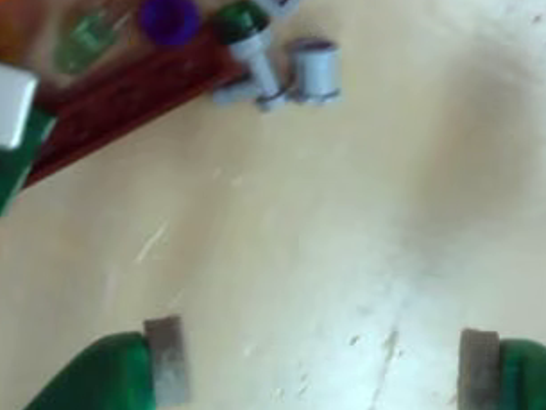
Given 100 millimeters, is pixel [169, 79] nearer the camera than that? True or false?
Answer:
False.
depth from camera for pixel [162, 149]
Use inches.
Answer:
6.4 inches.
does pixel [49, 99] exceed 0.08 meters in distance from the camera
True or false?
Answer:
True.
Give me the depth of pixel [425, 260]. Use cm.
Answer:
16.6 centimeters.
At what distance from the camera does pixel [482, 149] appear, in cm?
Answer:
15.4 centimeters.
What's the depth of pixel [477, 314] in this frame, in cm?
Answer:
17.0 centimeters.
